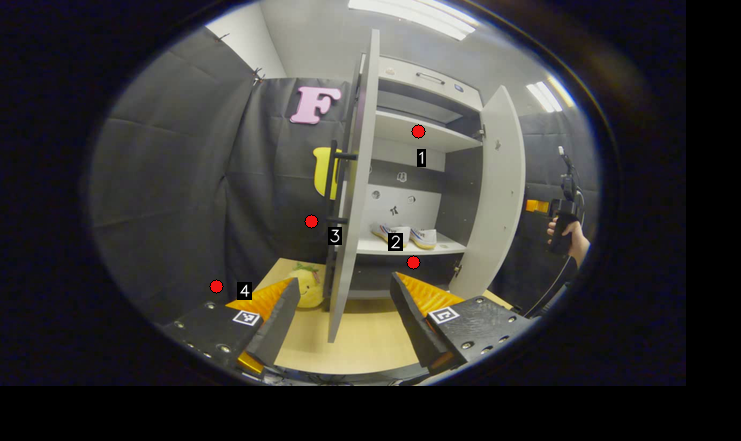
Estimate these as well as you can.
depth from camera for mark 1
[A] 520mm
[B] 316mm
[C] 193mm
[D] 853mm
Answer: A
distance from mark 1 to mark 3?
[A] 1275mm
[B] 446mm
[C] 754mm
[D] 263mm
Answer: C
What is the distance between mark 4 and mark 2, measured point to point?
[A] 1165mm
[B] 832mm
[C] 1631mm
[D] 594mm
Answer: A
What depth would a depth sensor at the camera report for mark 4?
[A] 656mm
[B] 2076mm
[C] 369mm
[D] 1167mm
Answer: A
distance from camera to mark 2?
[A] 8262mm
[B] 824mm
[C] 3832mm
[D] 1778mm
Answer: B
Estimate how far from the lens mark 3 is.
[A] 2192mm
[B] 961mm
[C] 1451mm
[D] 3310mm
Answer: B
